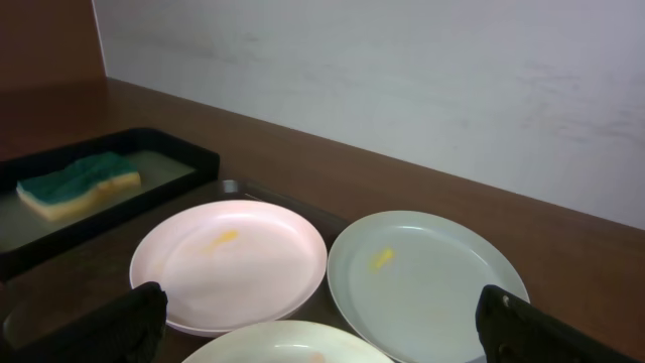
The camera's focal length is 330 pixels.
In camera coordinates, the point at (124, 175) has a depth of 432 millimetres.
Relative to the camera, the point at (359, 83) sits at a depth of 630 millimetres.
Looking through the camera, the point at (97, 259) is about 326 millimetres away.
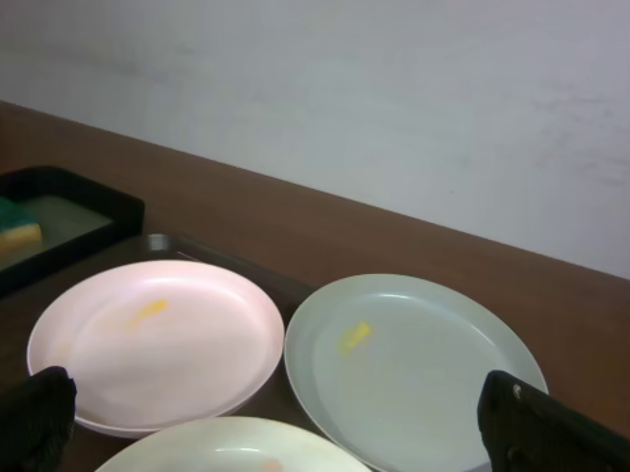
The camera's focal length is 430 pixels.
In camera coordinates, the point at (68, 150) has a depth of 685 millimetres.
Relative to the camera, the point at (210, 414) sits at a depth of 279 millimetres.
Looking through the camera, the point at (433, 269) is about 520 millimetres away.
